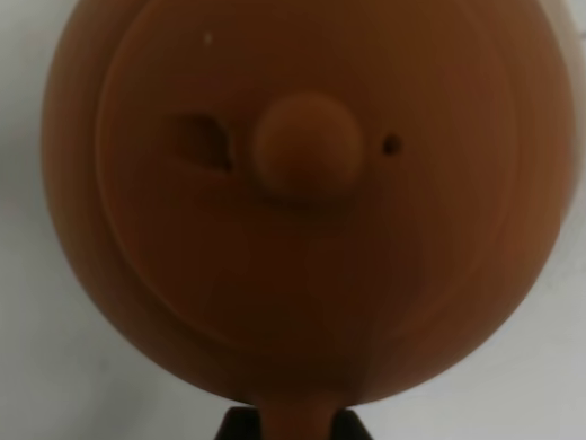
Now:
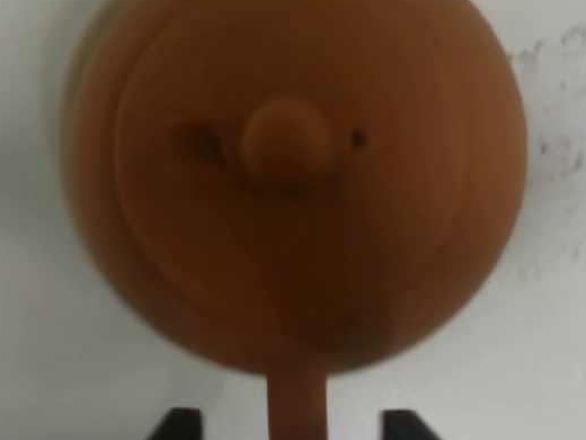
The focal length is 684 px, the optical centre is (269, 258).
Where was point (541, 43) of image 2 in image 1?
out of view
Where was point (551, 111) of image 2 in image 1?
out of view
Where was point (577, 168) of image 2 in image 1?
out of view
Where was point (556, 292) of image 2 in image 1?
out of view
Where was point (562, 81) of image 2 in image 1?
out of view
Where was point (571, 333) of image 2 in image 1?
out of view
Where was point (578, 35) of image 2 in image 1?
out of view
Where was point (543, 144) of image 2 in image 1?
out of view
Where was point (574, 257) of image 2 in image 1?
out of view
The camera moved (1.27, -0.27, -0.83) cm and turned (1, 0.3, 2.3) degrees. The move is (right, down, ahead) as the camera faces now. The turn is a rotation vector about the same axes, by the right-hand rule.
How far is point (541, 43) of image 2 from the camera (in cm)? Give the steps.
Match in image 1: out of view, so can't triangulate
Depth ≈ 19.0 cm
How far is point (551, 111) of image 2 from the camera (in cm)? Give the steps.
Match in image 1: out of view, so can't triangulate
Depth ≈ 19.2 cm
